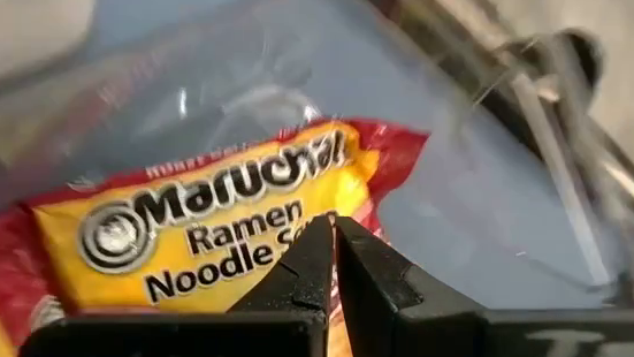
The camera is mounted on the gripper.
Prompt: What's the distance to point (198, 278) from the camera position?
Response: 114 millimeters.

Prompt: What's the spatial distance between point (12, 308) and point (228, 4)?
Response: 139 millimeters.

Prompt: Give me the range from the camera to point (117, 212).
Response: 106 millimeters.

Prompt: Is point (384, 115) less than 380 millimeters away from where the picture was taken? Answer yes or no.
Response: Yes.

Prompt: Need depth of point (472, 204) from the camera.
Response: 226 millimeters.

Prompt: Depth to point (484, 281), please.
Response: 228 millimeters.

